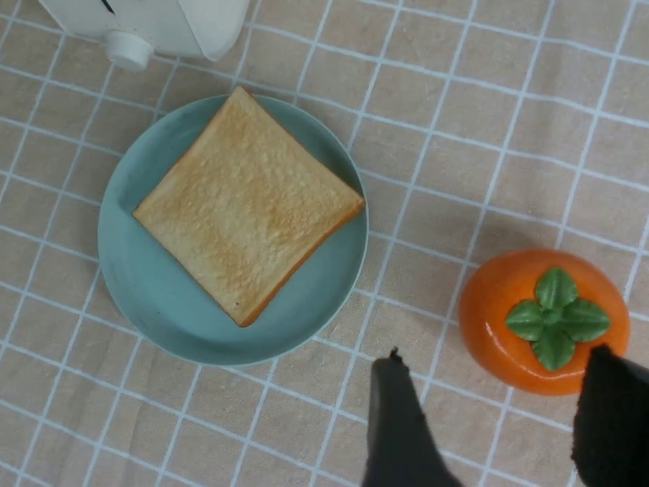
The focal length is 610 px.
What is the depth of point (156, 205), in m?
0.404
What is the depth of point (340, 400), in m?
0.400
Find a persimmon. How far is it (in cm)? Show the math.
Position in the image: (541, 318)
Endpoints: (483, 366), (600, 270)
Span in the image = √((600 - 483)² + (366 - 270)²) = 151 px
Actual span ≈ 8.1 cm
Distance from the camera = focal length × actual span / span in the image = 610 × 8.1 / 151 = 32.7 cm
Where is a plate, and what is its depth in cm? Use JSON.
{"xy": [132, 283], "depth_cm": 43.2}
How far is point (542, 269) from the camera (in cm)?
33.4
